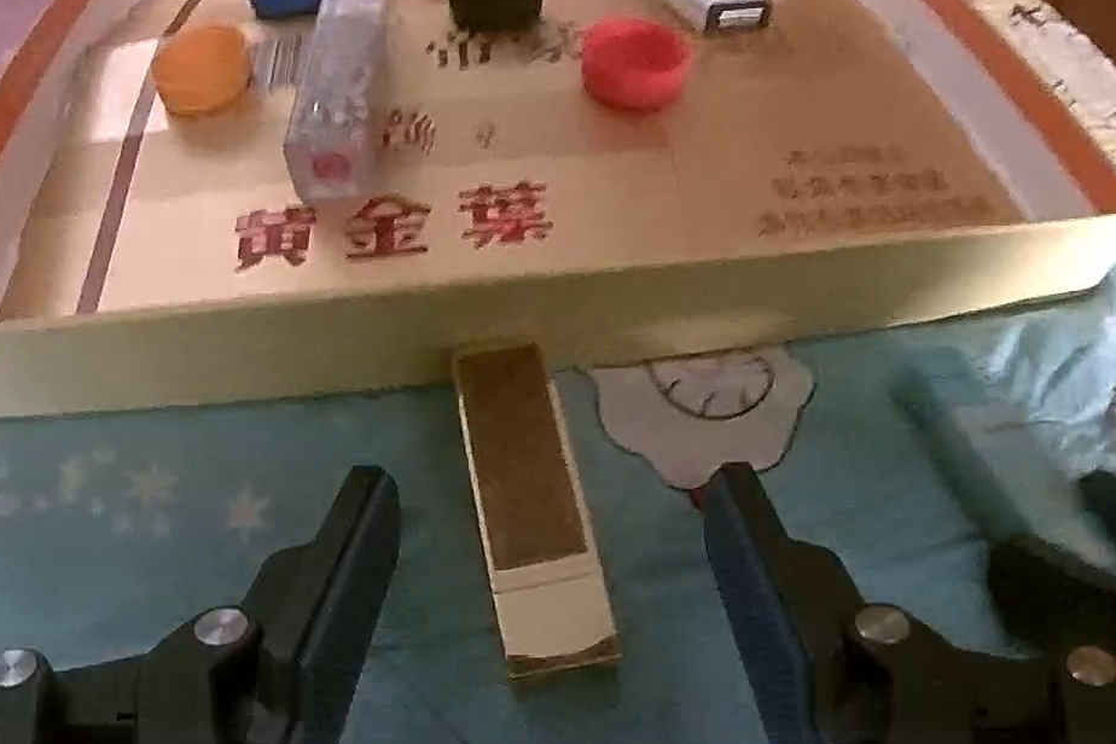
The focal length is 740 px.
the gold box width (centimetres) = 1.7
camera depth of the gold box (centimetres) = 11.4
